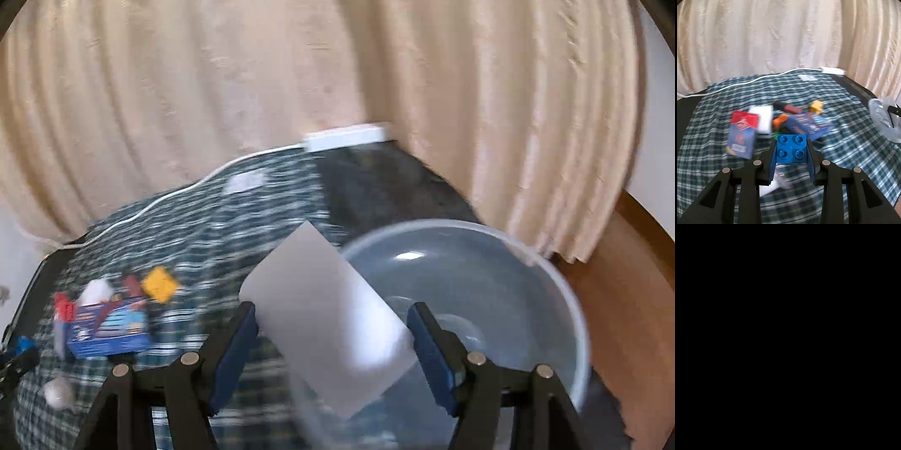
Question: what is distance of the dark red tube at (787, 107) to the camera
Use cm.
Answer: 29.1

Question: For this image, determine the depth of the blue box at (809, 124). Use cm.
Answer: 18.8

Question: Along the viewing direction, how far away is the plaid cloth at (706, 141)? Use cm.
Answer: 20.4

Question: Checking: how far is the paper label at (808, 77) from my camera right now? Use cm.
Answer: 49.2

Question: What's the range from the camera to the orange brick at (781, 120)? Use cm.
Answer: 23.2

Question: how far is it the blue box at (809, 124) to the dark red tube at (787, 107)
Use cm.
Answer: 11.6

Question: The blue four-stud brick at (791, 146) or the power strip at (833, 71): which one is nearer the camera?
Answer: blue four-stud brick

Question: Camera distance of the yellow brick at (816, 106)? Use cm.
Answer: 27.7

